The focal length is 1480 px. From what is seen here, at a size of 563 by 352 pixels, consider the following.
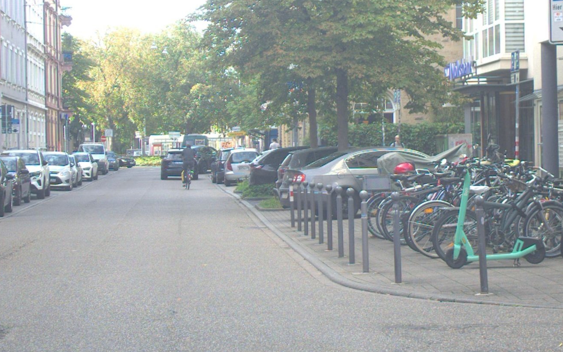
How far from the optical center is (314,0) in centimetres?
3629

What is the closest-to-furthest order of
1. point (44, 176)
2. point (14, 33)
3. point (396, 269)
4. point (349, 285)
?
point (349, 285) < point (396, 269) < point (44, 176) < point (14, 33)

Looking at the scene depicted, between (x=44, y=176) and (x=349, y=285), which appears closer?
(x=349, y=285)

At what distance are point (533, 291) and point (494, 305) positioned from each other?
2.84ft

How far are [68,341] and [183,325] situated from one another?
1.20 metres

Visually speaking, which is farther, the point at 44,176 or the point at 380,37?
the point at 44,176

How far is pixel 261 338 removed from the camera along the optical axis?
11.5 meters

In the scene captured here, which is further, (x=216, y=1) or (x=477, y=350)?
(x=216, y=1)

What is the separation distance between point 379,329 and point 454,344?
105 cm

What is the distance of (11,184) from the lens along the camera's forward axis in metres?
36.4

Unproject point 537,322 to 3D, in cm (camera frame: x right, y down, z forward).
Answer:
(212, 120, 1230)

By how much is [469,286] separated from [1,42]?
193ft

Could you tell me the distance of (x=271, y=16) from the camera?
34.1 metres

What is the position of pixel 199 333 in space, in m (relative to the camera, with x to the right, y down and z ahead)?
(-0.66, 1.26, 11.83)

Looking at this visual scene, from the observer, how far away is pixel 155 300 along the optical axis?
48.1 ft

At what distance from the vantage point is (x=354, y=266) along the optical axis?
18.4 m

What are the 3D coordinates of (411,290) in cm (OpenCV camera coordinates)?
(131, 115, 1506)

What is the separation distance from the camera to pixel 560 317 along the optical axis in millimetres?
12647

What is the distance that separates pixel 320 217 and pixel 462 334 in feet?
46.6

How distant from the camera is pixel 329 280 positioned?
16637 millimetres

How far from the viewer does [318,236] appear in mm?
24726

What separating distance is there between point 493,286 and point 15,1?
66.5 m

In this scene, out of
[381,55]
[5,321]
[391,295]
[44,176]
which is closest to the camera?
[5,321]
